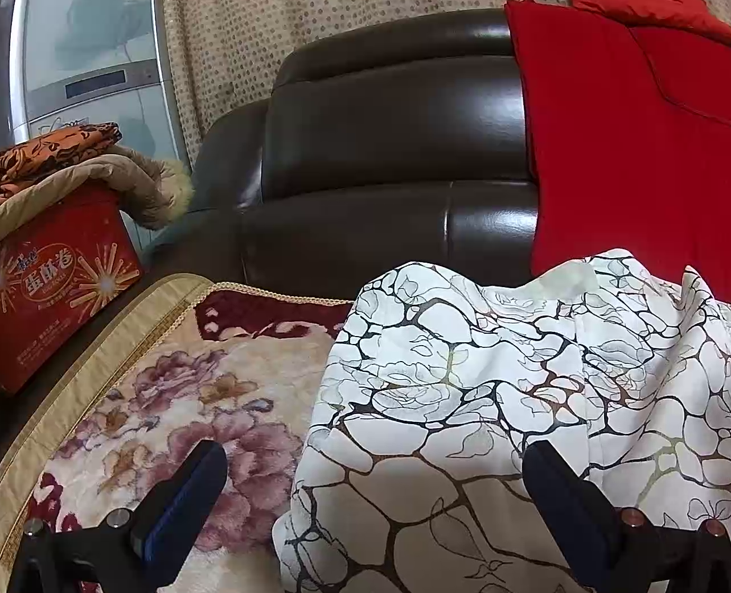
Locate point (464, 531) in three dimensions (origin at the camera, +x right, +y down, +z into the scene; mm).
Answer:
(36, 83, 100)

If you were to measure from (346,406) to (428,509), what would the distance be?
0.235 feet

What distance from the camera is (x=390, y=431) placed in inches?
5.89

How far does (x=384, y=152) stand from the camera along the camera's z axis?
1.642 feet

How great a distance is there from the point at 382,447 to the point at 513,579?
7.9 centimetres

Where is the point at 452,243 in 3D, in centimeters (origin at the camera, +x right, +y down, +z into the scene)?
(10.4, -6.6, 40.8)

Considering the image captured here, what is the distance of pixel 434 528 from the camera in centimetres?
10.2

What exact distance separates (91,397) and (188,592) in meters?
0.317

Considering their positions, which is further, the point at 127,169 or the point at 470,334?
the point at 127,169

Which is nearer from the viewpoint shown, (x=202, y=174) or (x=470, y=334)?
(x=470, y=334)

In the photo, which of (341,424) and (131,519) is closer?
(131,519)

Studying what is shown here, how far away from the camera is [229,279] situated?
551 mm

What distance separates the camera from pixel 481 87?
0.432 meters

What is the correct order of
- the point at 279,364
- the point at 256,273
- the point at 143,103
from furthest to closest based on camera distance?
1. the point at 143,103
2. the point at 256,273
3. the point at 279,364

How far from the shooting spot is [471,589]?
80 mm

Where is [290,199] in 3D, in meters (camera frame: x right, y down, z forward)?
(-0.125, -0.166, 0.566)

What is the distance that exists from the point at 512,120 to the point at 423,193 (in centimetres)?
17.1

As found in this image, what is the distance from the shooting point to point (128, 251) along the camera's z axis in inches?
17.56

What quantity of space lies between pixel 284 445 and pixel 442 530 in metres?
0.156

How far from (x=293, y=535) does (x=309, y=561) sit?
0.038ft

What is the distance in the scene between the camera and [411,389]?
0.189m

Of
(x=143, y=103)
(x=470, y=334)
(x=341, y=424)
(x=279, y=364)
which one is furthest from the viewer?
(x=143, y=103)

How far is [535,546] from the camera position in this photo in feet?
0.296
